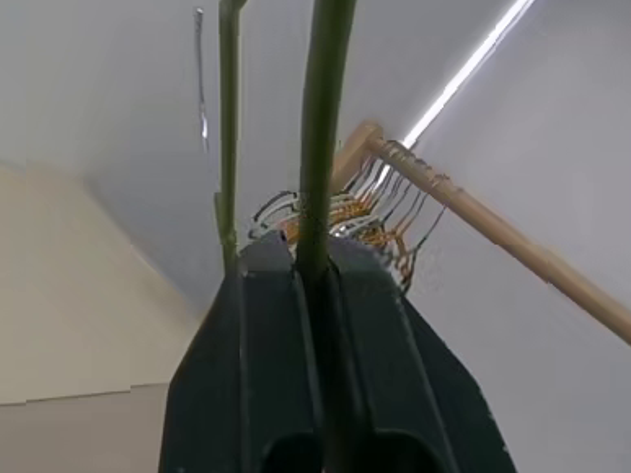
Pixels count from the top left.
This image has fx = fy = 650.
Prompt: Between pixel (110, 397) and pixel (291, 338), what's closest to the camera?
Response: pixel (291, 338)

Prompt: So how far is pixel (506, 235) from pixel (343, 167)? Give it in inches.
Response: approx. 8.2 inches

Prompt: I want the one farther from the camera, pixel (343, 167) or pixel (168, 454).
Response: pixel (343, 167)

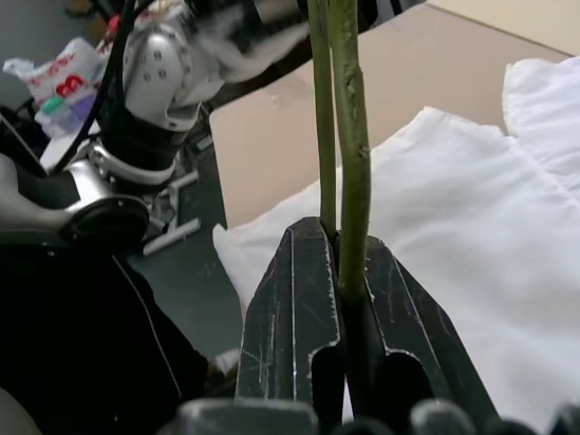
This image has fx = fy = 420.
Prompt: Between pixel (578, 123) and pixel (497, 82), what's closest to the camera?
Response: pixel (578, 123)

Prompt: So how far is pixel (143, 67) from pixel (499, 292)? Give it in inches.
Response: approx. 10.4 inches

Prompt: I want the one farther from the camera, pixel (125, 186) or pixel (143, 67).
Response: pixel (125, 186)

